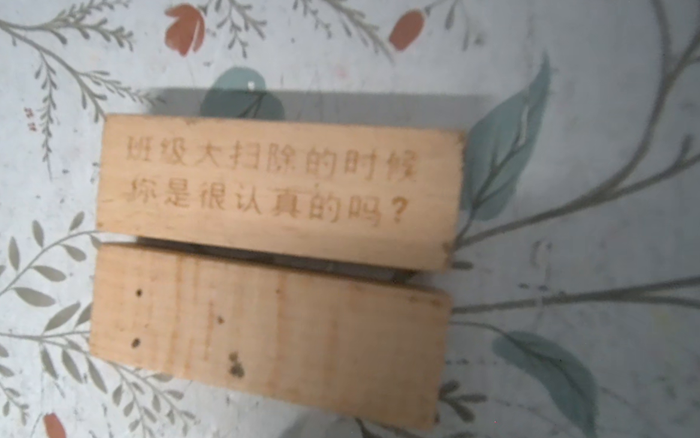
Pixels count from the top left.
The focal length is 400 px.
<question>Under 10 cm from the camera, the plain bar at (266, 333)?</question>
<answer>Yes.</answer>
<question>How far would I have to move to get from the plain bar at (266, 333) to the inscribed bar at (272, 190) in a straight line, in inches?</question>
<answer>1.1 in.</answer>
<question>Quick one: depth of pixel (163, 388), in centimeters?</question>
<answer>9.3 cm.</answer>
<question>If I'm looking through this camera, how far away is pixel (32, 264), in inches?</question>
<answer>3.8 in.</answer>
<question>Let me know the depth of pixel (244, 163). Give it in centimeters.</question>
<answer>8.0 cm.</answer>
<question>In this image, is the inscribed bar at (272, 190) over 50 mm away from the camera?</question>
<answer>Yes.</answer>
